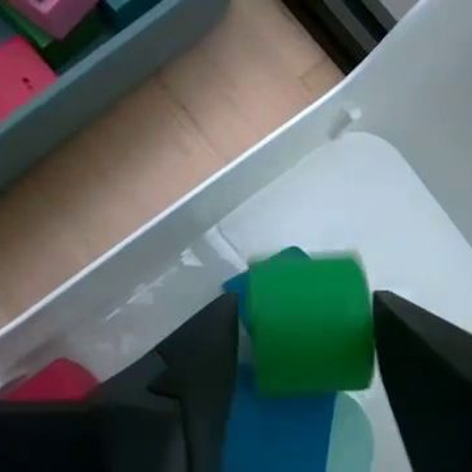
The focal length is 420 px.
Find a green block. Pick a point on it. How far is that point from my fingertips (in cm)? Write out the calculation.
Where the fingertips would meet: pixel (302, 310), depth ≈ 10.9 cm
Green block: pixel (310, 315), depth ≈ 9.5 cm
Ahead = object depth − fingertip depth = 9.5 − 10.9 = -1.4 cm
Right of the fingertips ≈ 0.0 cm
Down from the fingertips ≈ -0.1 cm
Total distance = √(ahead² + right² + down²) = √((-1.4)² + 0.0² + (-0.1)²) = 1.4 cm
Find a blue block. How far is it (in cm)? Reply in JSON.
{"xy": [278, 426], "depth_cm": 11.5}
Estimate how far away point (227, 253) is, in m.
0.154
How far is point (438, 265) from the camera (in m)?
0.169
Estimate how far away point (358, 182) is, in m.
0.166
